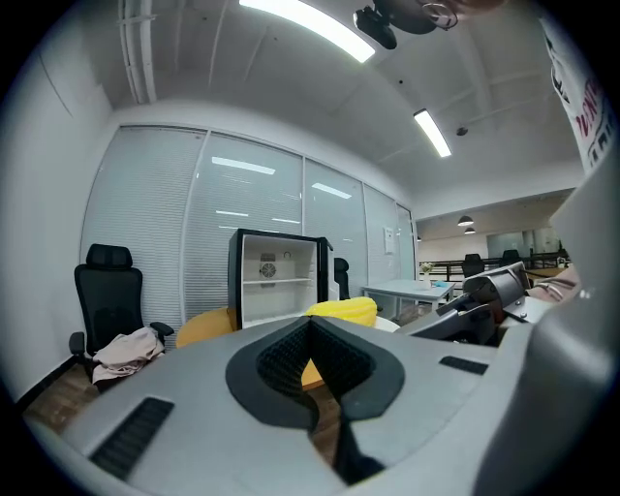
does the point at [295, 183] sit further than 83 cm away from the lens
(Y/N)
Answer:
Y
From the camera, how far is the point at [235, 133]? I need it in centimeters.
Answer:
In this image, the depth of the point at [235, 133] is roughly 114.4 cm.
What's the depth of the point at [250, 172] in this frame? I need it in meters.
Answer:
Looking through the camera, the point at [250, 172] is about 1.219 m away.
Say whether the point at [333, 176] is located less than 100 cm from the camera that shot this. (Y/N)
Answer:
N
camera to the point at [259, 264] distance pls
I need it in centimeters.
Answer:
The depth of the point at [259, 264] is 75.5 cm.
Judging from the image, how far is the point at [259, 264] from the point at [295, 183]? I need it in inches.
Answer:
The distance of the point at [259, 264] from the point at [295, 183] is about 41.7 in.
